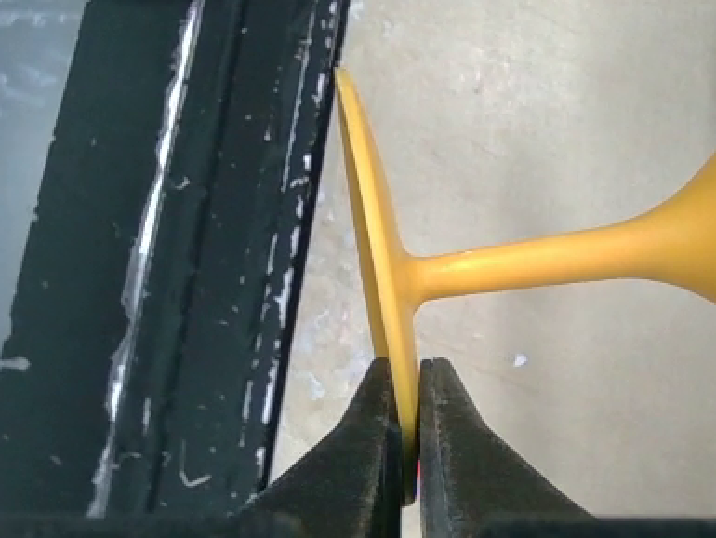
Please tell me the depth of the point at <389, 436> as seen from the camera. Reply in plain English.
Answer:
The range from the camera to the point at <389, 436> is 0.105 metres.
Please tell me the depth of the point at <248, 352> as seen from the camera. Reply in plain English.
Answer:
The range from the camera to the point at <248, 352> is 0.341 metres.
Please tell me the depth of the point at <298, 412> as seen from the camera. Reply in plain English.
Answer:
The range from the camera to the point at <298, 412> is 0.340 metres.
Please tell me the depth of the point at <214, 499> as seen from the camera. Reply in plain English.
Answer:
The range from the camera to the point at <214, 499> is 0.329 metres.
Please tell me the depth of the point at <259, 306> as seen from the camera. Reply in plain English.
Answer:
The range from the camera to the point at <259, 306> is 0.345 metres.
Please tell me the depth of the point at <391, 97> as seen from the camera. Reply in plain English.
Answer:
The range from the camera to the point at <391, 97> is 0.368 metres.
